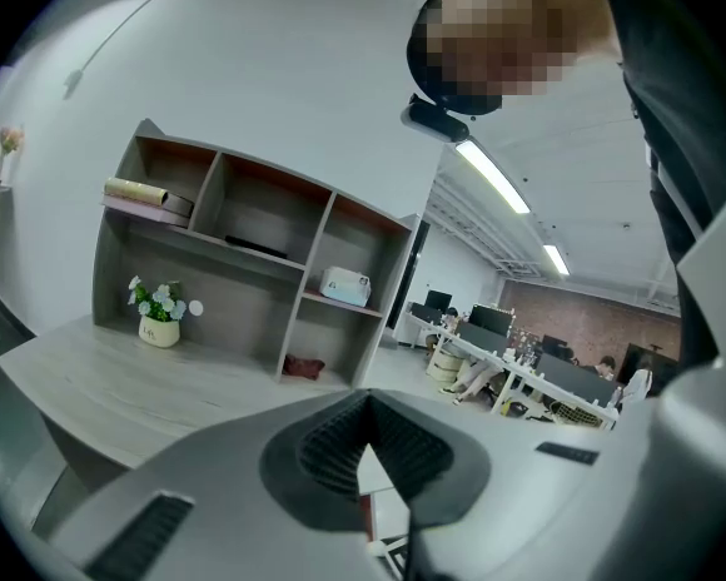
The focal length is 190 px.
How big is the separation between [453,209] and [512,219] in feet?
3.475

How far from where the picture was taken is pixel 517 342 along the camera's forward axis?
72.42 inches

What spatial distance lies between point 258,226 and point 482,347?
2582 millimetres

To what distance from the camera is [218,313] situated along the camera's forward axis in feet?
1.609

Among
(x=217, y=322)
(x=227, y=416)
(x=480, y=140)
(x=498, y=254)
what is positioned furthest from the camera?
(x=498, y=254)

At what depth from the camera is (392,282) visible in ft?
1.844

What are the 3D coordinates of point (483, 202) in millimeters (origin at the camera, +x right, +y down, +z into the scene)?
(1891, -1414, 2531)

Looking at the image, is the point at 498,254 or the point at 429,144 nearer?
the point at 429,144

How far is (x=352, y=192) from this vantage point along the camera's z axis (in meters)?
0.566

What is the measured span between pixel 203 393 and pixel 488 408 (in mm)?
2969

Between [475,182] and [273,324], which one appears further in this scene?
[475,182]

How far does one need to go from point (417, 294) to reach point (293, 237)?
3.666 meters

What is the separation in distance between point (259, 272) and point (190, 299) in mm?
239

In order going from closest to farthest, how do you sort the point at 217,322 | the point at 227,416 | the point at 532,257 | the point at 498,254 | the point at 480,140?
the point at 227,416
the point at 217,322
the point at 480,140
the point at 532,257
the point at 498,254

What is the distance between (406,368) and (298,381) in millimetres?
2584

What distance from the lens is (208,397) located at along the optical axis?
0.309m

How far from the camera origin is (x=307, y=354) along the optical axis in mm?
602

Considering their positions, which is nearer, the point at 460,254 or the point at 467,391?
the point at 467,391

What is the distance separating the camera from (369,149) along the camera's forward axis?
1.833ft

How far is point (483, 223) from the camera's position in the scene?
3051mm

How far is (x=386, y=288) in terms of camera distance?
0.580 meters

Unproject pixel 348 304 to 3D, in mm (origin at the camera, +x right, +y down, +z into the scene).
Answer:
(-39, 39, 505)

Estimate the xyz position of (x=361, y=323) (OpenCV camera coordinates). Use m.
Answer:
(-0.007, 0.114, 0.639)
